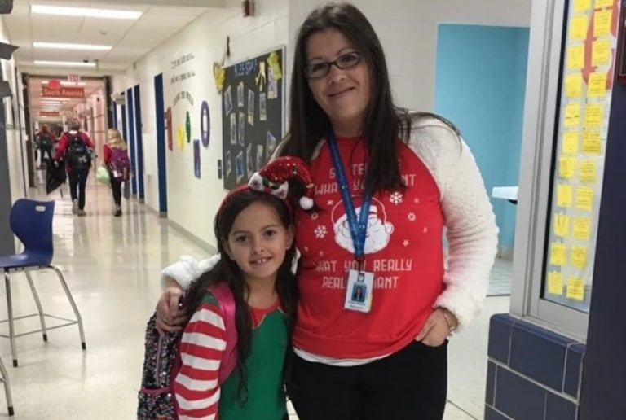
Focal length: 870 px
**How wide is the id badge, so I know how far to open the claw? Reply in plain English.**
The id badge is roughly 0.2 feet across.

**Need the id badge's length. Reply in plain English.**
The estimated length of the id badge is 0.3 feet.

